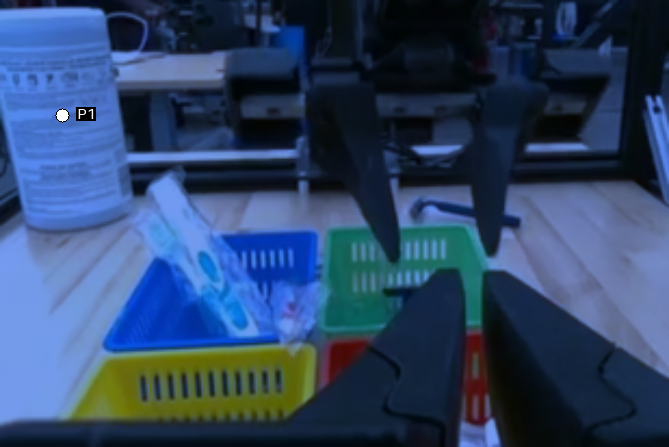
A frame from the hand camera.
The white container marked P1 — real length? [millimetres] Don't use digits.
Two hundred fifteen millimetres.
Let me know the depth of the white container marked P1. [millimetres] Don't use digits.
Five hundred ninety-five millimetres.
